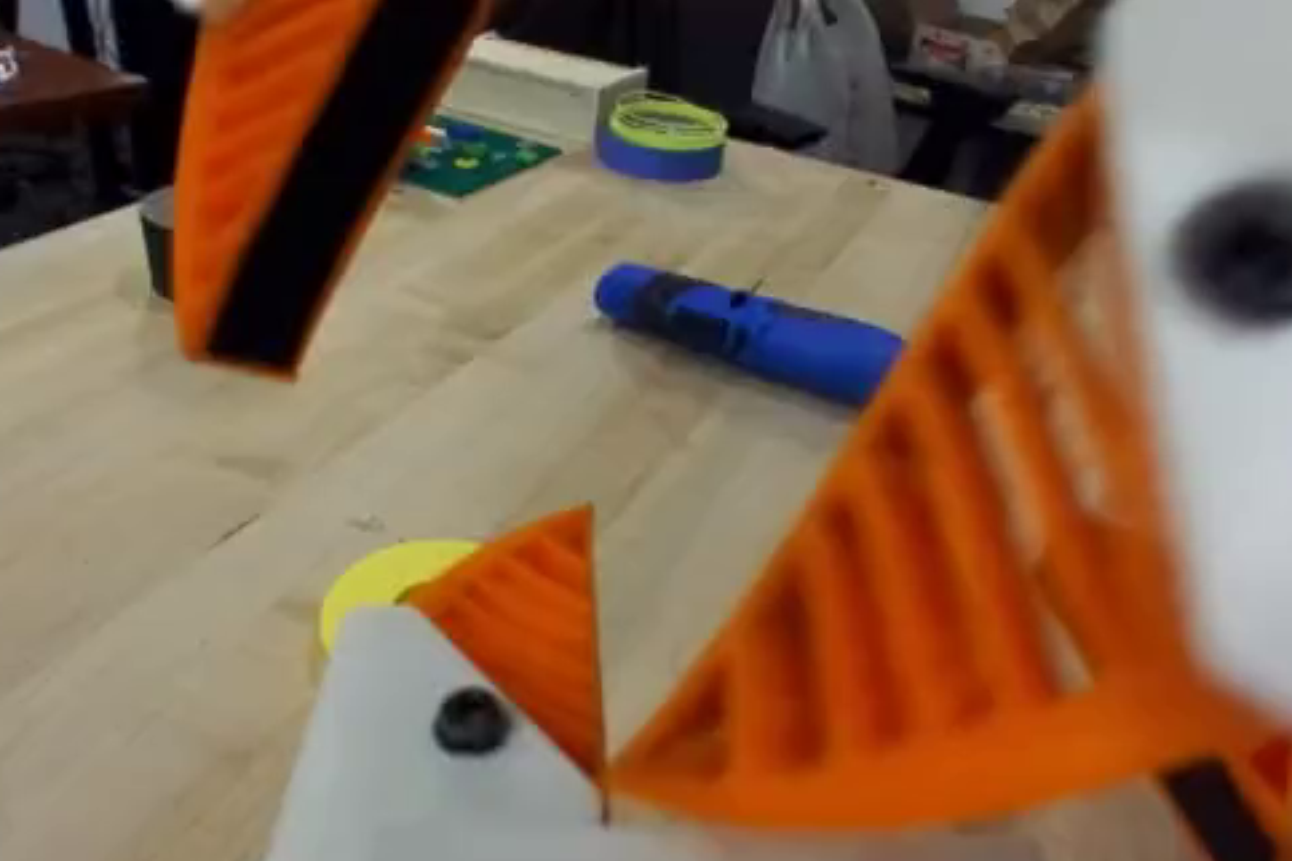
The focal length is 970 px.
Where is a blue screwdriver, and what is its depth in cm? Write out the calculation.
Pixel: (825, 354)
Edge pixels: (733, 366), (756, 294)
Apparent size = sqrt((756 - 733)**2 + (366 - 294)**2) = 76 px
Physical size ~ 4.4 cm
Depth = focal length * physical size / apparent size = 970 * 4.4 / 76 = 56.2 cm
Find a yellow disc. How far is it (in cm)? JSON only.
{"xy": [407, 562], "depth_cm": 39.2}
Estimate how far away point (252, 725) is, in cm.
34.0
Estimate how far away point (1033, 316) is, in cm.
9.0
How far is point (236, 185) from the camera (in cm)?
16.9
